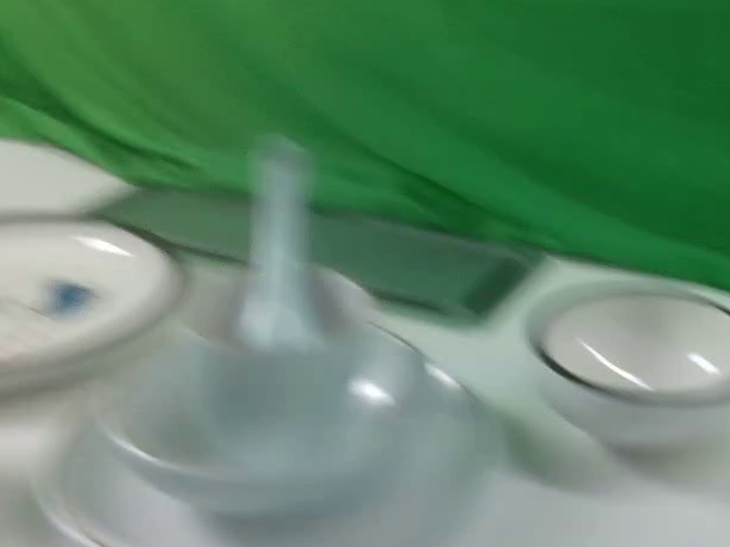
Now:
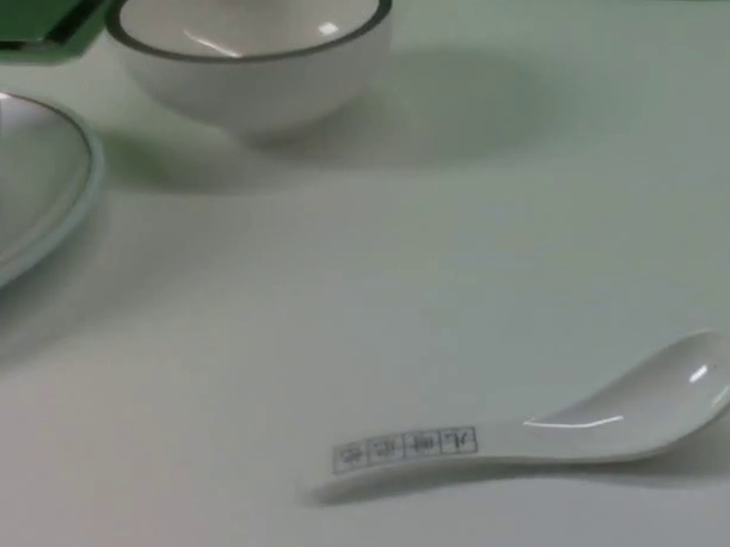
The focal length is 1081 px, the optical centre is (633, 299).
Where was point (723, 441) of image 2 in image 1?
out of view
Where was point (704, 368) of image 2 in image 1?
out of view
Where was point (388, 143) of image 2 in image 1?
[729, 477]
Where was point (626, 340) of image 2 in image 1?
out of view
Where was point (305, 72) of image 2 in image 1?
[680, 413]
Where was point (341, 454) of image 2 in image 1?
out of view
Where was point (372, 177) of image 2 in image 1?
[710, 510]
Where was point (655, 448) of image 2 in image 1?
out of view
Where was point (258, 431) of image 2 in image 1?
out of view
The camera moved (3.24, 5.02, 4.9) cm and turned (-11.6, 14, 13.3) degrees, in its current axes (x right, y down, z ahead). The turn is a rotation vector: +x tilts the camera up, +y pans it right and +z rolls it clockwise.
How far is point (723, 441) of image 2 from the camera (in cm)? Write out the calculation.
Same point in image 1: out of view, so can't triangulate
Depth by eye ≈ 33.5 cm
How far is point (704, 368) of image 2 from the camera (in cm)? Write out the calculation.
Same point in image 1: out of view, so can't triangulate
Depth by eye ≈ 32.3 cm
